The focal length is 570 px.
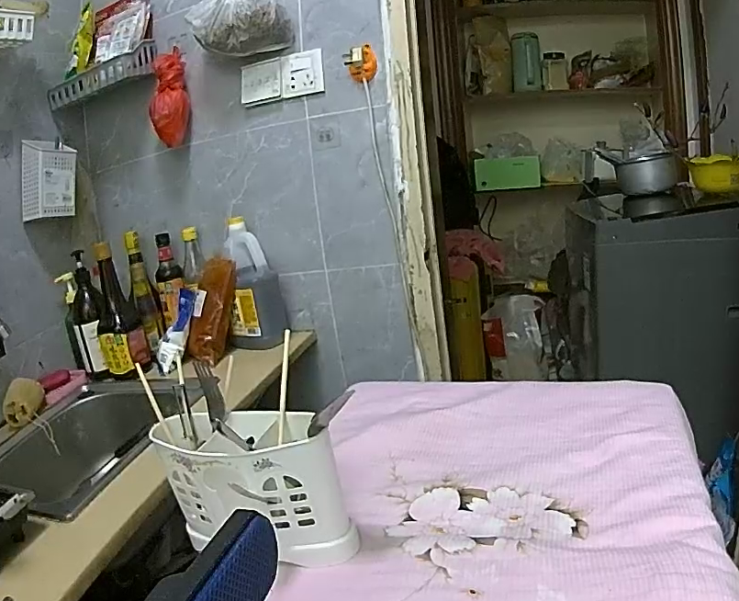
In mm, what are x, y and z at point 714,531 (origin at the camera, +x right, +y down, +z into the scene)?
(296, 203, 397)

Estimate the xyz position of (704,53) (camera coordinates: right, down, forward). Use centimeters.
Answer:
(112.1, -92.1, 161.2)

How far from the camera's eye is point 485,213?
2277 mm

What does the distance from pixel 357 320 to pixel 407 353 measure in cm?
11.6

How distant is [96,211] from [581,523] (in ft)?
3.897

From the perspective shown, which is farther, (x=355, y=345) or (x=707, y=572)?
(x=355, y=345)

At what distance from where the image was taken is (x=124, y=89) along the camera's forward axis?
111.8cm

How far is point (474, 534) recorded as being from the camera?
47.3cm

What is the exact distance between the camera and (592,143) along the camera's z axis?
82.56 inches

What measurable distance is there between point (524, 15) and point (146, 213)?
1678mm

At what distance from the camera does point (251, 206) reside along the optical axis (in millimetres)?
1103

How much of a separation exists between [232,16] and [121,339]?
61.3 cm

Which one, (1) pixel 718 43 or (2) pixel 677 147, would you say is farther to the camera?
(2) pixel 677 147

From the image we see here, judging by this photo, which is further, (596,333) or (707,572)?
(596,333)

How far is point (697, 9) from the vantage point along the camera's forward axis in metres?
1.599

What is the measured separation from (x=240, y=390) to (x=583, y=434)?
539 millimetres

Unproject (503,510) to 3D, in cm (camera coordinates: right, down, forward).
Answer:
(12.2, 19.8, 49.6)

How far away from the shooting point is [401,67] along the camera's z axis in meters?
0.963

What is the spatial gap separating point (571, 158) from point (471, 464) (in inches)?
71.56

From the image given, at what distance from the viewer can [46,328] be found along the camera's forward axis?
105.9 centimetres

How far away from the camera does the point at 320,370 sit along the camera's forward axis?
1.158 meters

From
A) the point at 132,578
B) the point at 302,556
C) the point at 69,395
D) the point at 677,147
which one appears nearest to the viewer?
the point at 302,556

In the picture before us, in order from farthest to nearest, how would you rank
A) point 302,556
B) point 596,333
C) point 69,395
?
point 596,333 > point 69,395 > point 302,556
